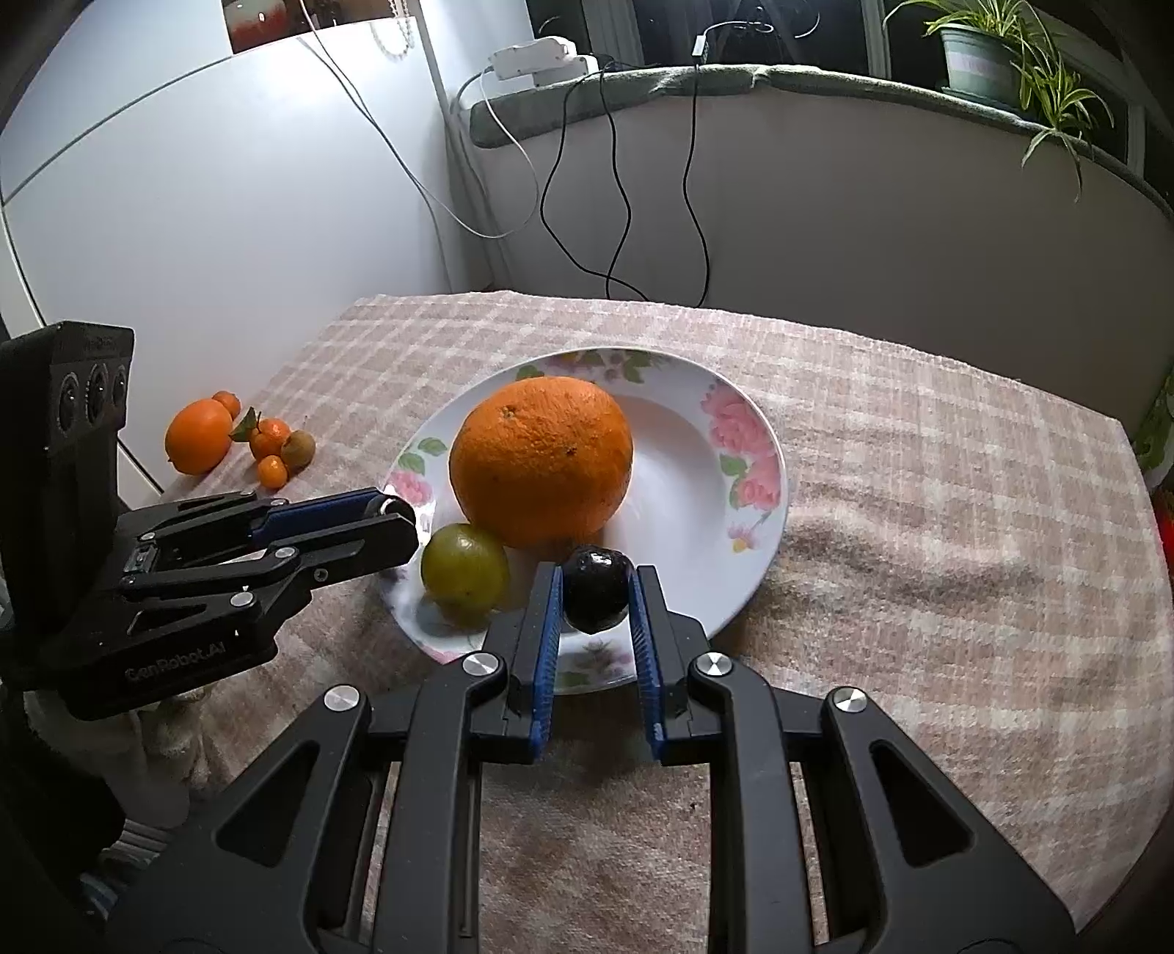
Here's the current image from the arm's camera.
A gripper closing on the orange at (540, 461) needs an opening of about 7.1 cm.
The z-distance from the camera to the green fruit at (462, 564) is 15.0 cm.
